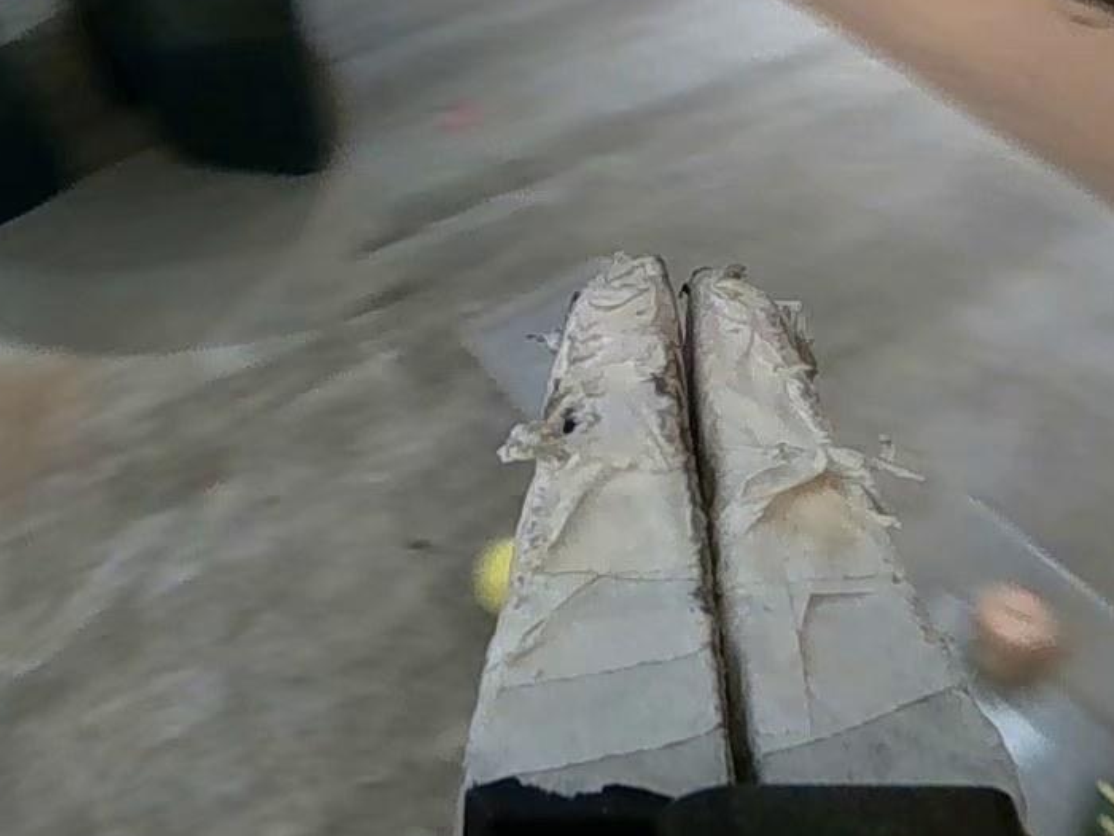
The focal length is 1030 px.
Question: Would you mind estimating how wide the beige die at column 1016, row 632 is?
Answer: 5.8 cm

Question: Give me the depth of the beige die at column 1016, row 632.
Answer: 70.7 cm

